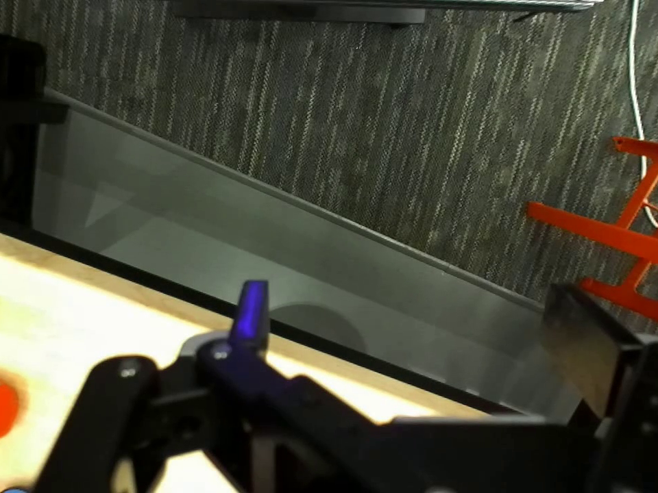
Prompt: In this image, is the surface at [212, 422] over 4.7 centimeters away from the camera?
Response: Yes.

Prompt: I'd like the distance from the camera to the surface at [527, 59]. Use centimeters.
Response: ~130.5 centimeters.

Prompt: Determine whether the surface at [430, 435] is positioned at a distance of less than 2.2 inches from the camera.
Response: No.

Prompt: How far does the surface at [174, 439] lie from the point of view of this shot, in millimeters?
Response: ~111 millimeters.

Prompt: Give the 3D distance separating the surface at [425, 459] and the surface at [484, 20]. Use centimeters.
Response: ~139.9 centimeters.

